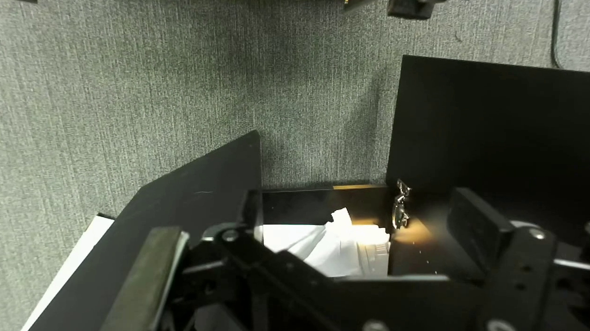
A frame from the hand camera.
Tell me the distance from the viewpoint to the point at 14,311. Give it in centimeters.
101.9 centimetres.
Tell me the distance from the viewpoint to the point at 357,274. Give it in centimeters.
84.8 centimetres.
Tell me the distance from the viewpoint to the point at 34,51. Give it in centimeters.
82.0 centimetres.
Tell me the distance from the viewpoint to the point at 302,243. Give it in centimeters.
82.4 centimetres.
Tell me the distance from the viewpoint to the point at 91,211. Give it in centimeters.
95.8 centimetres.
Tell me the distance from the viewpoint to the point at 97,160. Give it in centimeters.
91.8 centimetres.
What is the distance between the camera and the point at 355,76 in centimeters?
89.9 centimetres.
